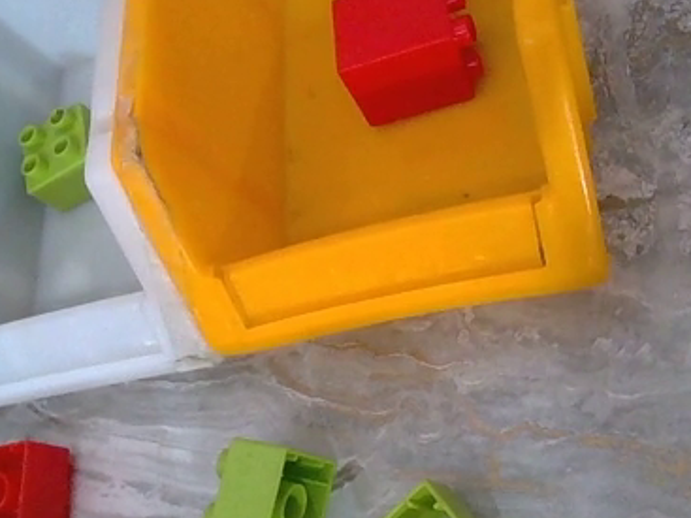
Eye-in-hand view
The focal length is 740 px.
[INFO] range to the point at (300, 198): 27.0 centimeters
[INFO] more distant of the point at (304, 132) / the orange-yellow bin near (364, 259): the point at (304, 132)
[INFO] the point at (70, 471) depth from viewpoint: 27.6 centimeters
